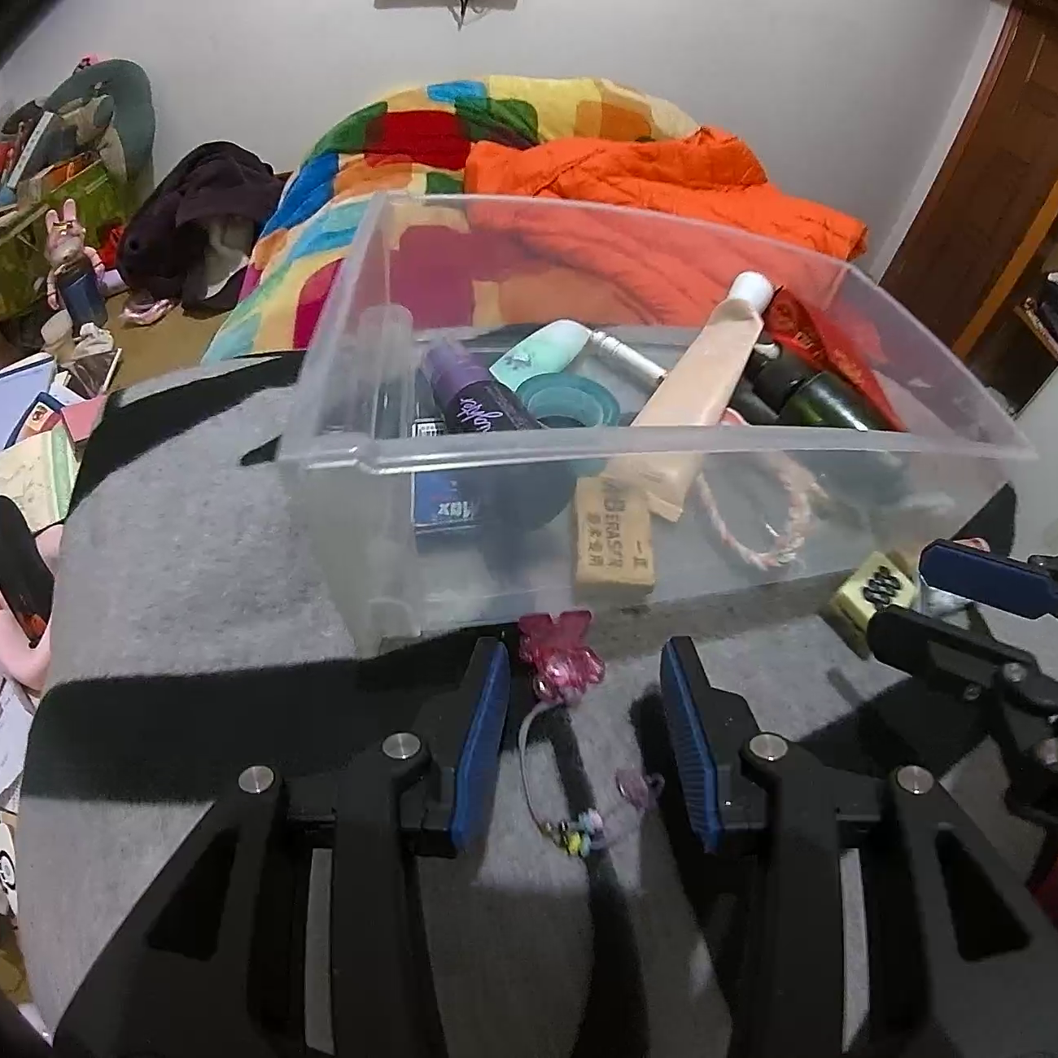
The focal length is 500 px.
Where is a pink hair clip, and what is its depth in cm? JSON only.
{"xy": [559, 660], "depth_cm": 13.2}
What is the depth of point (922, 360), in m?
0.200
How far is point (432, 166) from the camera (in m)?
0.536
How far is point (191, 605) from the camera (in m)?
0.115
